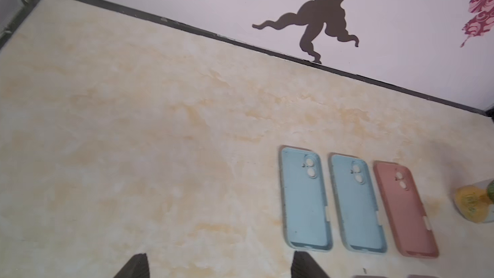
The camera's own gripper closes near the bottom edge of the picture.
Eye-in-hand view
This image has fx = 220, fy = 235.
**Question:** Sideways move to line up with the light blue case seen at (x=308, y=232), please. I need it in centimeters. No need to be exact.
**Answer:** Estimate: 14 cm right.

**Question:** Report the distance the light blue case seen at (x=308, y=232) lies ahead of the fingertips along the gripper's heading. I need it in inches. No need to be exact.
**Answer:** That'd be 7 in.

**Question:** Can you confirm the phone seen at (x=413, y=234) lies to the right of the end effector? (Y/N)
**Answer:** Y.

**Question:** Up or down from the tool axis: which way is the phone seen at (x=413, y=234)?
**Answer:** Move the gripper down.

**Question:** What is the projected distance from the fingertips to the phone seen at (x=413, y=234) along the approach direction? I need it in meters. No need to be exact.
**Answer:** Still 0.21 m.

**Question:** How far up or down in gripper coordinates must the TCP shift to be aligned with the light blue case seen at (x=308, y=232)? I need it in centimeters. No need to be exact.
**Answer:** Move the gripper 18 cm down.

